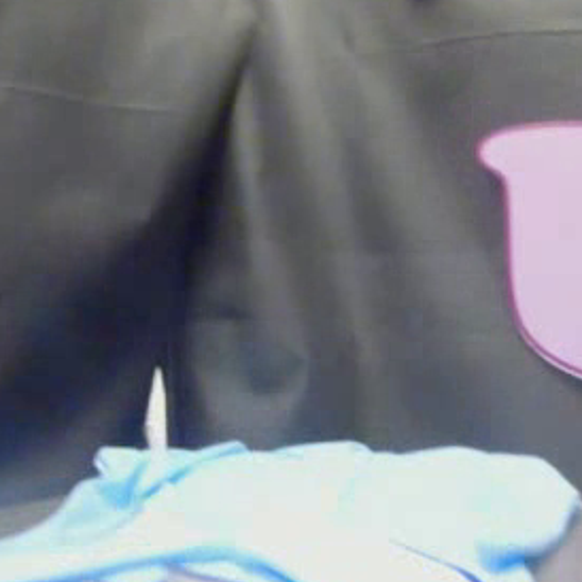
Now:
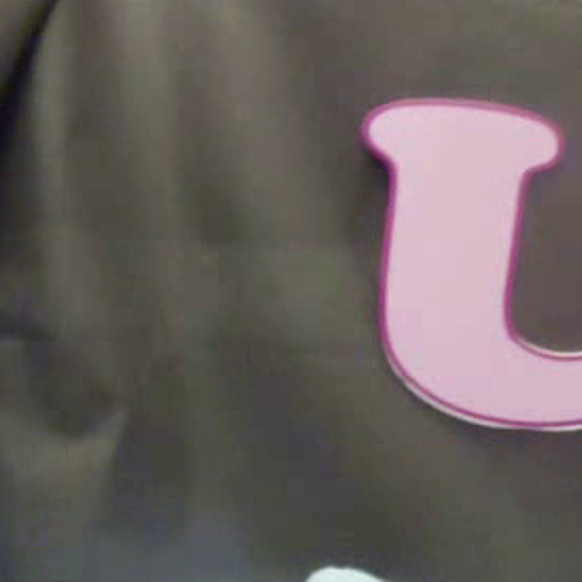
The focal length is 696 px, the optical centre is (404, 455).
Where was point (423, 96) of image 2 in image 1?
[518, 123]
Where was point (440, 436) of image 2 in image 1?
[576, 397]
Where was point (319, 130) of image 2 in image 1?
[448, 166]
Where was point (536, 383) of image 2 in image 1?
out of view
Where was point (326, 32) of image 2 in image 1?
[439, 89]
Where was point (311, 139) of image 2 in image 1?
[443, 172]
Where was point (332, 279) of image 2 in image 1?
[473, 276]
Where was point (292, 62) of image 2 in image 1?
[420, 114]
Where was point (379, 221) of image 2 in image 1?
[500, 224]
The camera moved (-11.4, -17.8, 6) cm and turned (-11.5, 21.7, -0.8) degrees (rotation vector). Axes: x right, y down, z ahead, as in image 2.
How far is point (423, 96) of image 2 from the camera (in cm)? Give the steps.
Same point in image 1: (518, 123)
Lens distortion: too large to triangulate
Estimated depth ≈ 47.5 cm
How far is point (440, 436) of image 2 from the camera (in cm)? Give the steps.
Same point in image 1: (576, 397)
Lens distortion: too large to triangulate
Estimated depth ≈ 59.0 cm
